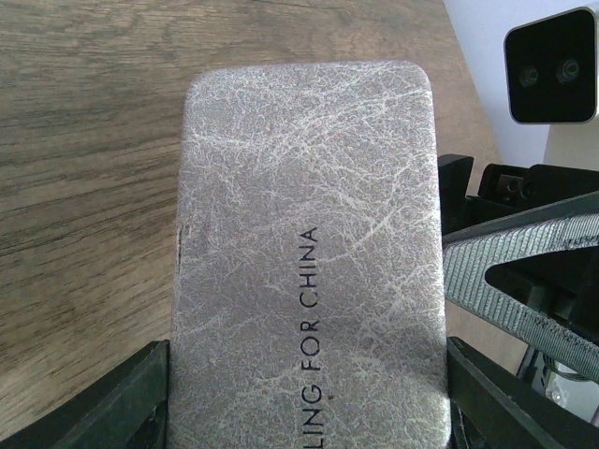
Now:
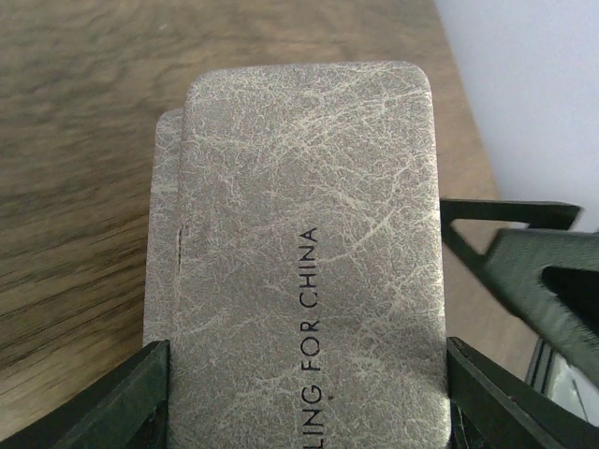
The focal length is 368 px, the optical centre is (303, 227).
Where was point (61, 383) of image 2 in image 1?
[89, 264]
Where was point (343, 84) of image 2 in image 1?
moved
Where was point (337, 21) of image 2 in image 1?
out of view
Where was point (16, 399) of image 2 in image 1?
[55, 270]
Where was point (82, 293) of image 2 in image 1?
[105, 195]
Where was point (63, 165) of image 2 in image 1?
[88, 91]
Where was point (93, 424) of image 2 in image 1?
on the gripper
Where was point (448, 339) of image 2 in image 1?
on the gripper
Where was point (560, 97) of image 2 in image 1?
hidden
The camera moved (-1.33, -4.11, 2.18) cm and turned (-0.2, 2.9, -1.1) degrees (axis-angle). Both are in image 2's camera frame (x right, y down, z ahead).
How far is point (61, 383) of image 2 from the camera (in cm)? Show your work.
Same point in image 1: (89, 264)
Lens distortion: small
Corrected for the turn = (89, 264) rotated by (0.2, -2.9, 1.1) degrees = (63, 259)
Parallax in y = 259 − 383 = -124 px
Pixels from centre = 259 − 227 = 32 px
Depth = (focal length × move down − pixels from centre × move ahead) / parallax = (368 × (-4.11) − 32 × 2.18) / (-124) = (-1512.48 − 69.76) / (-124) = -1582.24 / (-124) = 12.8 cm
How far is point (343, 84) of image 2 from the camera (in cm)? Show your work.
Same point in image 1: it moved, so can't triangulate
Depth by eye ≈ 9.2 cm
